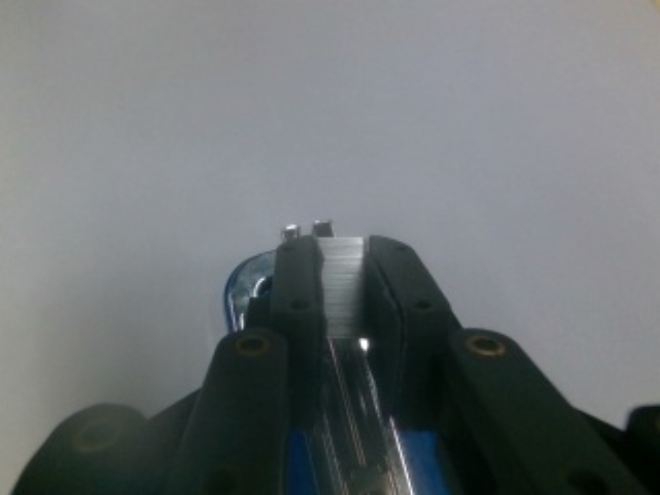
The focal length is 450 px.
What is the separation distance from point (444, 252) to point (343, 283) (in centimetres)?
8.1

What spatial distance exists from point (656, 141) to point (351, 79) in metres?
0.131

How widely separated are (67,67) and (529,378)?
218 mm

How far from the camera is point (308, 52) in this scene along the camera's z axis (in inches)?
8.05

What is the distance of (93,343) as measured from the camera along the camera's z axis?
147 mm

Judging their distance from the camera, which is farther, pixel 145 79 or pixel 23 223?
pixel 145 79

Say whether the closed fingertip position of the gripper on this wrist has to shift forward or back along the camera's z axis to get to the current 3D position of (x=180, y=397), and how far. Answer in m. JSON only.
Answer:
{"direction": "forward", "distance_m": 0.030}

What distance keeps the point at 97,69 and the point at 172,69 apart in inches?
1.31

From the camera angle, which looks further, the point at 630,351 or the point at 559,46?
the point at 559,46

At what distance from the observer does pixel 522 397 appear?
0.200 ft

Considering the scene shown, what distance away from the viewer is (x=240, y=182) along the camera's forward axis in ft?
0.576

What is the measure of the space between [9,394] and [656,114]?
0.905 feet

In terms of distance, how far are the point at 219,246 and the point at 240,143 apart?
4.7cm

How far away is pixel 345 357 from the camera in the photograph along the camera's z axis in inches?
3.75

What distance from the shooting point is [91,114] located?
0.183 m

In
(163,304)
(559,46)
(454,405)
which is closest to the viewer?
(454,405)

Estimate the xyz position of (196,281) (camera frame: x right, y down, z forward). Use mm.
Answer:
(-48, 12, 158)

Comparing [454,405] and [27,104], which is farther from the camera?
[27,104]

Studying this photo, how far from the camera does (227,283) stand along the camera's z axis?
154 mm

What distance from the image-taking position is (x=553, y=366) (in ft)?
0.513

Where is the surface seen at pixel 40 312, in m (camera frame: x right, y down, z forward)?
(-0.102, 0.023, 0.150)

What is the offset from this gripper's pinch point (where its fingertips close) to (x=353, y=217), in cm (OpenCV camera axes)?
(0.8, -2.0, 6.0)

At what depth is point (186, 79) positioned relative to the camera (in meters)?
0.194

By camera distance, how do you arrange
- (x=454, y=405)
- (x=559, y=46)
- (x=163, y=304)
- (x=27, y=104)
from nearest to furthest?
(x=454, y=405)
(x=163, y=304)
(x=27, y=104)
(x=559, y=46)

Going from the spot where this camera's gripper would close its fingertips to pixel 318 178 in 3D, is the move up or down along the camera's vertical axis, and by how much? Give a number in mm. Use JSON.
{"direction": "up", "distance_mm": 36}

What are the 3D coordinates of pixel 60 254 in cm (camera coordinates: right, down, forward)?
(-9.9, 0.3, 15.8)

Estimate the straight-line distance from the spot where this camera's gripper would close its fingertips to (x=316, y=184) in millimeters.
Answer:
73
